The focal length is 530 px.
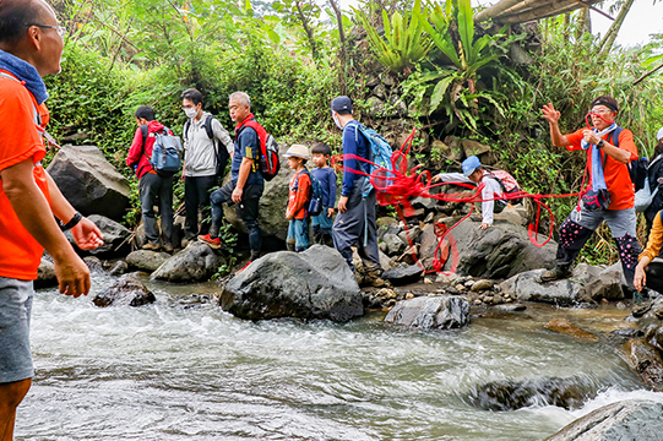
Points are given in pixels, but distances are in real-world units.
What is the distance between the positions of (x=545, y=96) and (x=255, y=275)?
281 inches

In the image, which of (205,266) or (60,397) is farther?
(205,266)

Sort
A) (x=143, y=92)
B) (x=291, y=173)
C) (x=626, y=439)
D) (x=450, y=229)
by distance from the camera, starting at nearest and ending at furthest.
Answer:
(x=626, y=439)
(x=450, y=229)
(x=291, y=173)
(x=143, y=92)

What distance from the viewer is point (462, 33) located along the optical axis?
9.98m

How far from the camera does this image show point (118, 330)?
5839mm

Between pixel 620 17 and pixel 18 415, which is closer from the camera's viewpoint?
pixel 18 415

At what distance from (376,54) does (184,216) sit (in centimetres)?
500

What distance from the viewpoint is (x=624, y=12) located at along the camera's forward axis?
35.8 feet

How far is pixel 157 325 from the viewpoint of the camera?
6.06 meters

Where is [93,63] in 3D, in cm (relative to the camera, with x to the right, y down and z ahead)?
(-567, -375, 1265)

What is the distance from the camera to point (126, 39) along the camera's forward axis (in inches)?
524

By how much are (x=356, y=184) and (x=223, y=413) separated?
3.93 meters

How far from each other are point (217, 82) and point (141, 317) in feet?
22.6

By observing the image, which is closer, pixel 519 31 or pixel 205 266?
pixel 205 266

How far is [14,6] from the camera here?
2141 millimetres

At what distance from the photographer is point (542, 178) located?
1001 centimetres

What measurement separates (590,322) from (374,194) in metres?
2.96

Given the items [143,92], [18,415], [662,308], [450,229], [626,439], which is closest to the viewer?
[626,439]

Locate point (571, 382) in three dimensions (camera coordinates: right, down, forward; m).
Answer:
(1.97, 1.34, 4.43)

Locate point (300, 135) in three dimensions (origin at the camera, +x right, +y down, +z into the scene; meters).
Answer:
(-0.62, -1.70, 10.73)

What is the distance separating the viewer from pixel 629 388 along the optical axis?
4509mm

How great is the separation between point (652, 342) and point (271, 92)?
29.6ft

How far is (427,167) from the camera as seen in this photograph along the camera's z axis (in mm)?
10306
